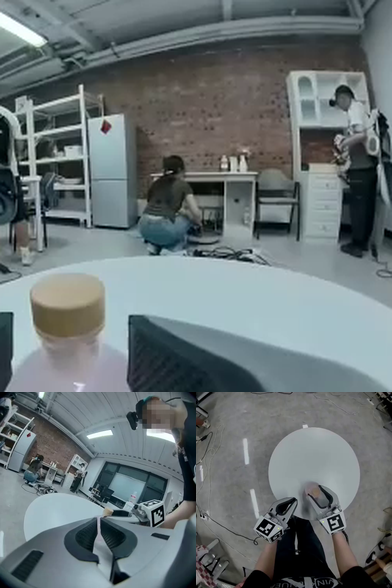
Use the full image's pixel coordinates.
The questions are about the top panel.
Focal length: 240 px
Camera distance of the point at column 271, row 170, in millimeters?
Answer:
~3278 millimeters.
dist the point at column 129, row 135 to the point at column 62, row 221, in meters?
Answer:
~1.680 meters.
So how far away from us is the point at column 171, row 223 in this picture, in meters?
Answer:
~2.009 meters.
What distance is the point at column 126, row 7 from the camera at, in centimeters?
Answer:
~253.5 centimeters.
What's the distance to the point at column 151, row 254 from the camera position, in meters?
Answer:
~2.236 meters.
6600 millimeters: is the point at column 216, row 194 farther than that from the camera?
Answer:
No.
